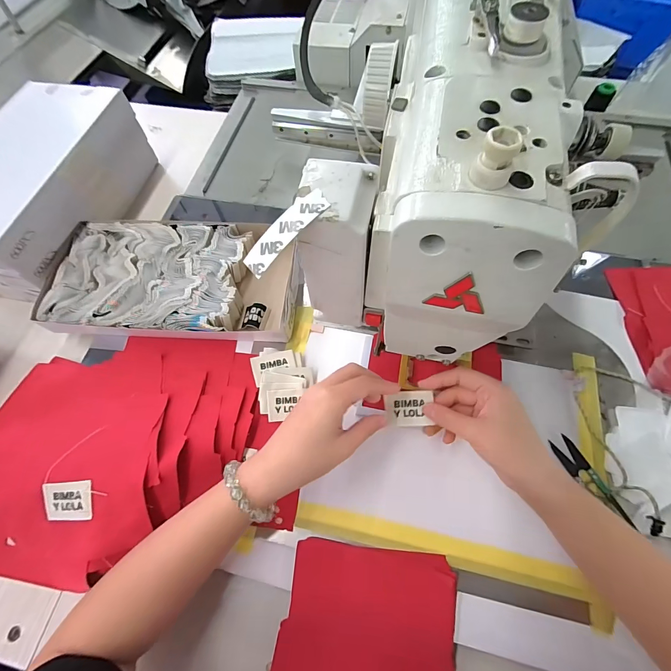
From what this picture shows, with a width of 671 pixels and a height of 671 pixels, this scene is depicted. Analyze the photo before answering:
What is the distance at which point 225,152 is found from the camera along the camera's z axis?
0.616 meters

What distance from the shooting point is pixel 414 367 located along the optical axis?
0.405 metres

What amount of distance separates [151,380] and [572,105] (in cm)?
44.8

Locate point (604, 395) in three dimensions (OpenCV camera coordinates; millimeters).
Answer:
(303, 67, 385)

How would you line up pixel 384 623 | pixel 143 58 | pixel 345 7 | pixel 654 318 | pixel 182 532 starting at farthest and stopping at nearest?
pixel 143 58 → pixel 345 7 → pixel 654 318 → pixel 384 623 → pixel 182 532

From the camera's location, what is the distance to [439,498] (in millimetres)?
355

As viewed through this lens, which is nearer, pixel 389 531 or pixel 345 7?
pixel 389 531

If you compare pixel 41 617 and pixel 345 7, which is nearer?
pixel 41 617

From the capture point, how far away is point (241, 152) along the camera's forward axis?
24.26 inches

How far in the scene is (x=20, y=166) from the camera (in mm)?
519

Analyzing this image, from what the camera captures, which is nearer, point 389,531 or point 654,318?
point 389,531

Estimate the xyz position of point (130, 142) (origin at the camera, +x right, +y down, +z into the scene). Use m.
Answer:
(-0.319, -0.301, 0.534)

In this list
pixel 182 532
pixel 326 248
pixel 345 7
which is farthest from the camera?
pixel 345 7

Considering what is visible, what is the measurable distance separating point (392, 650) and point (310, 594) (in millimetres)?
84

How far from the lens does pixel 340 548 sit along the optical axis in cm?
33.1

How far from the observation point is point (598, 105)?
26.01 inches

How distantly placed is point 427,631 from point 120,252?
1.785 feet

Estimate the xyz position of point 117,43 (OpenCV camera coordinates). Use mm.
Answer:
(-653, -875, 1025)

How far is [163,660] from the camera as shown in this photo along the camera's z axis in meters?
0.297

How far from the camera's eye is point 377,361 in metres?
0.408

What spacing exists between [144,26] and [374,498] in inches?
58.73

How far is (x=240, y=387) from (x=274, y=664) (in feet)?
0.842

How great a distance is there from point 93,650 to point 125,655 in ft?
0.096
